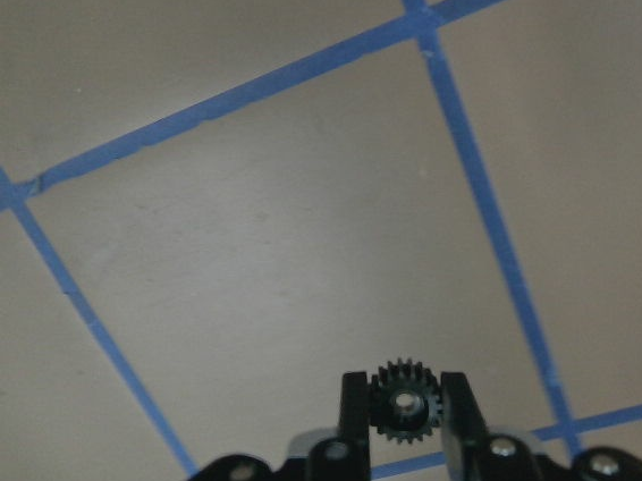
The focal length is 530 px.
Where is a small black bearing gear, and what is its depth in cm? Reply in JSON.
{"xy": [404, 388], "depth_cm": 15.0}
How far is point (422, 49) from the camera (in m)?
0.235
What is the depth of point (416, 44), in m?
0.235
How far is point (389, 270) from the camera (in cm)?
27.8
